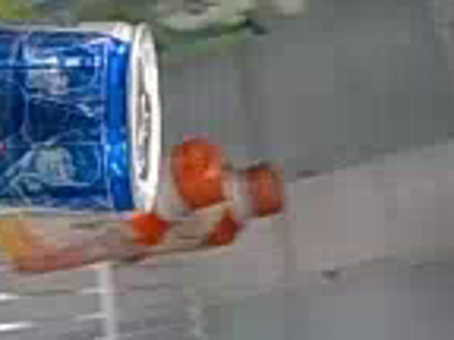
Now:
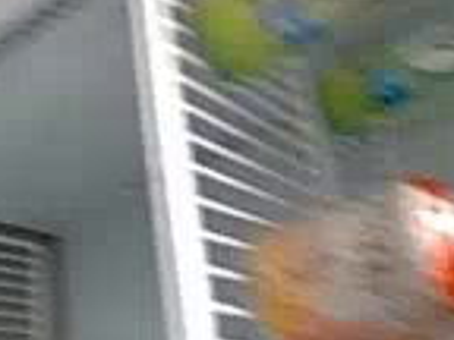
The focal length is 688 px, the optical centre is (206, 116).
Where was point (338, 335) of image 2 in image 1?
[61, 260]
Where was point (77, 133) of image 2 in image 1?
out of view
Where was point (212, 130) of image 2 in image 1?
out of view
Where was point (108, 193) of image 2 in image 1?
out of view
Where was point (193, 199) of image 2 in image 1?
out of view
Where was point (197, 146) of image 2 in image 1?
out of view
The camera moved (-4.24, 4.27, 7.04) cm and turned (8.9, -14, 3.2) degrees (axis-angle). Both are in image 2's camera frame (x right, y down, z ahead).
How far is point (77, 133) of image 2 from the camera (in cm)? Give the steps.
Same point in image 1: out of view, so can't triangulate
Estimated depth ≈ 64.0 cm
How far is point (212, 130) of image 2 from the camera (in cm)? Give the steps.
Same point in image 1: out of view, so can't triangulate
Estimated depth ≈ 36.9 cm
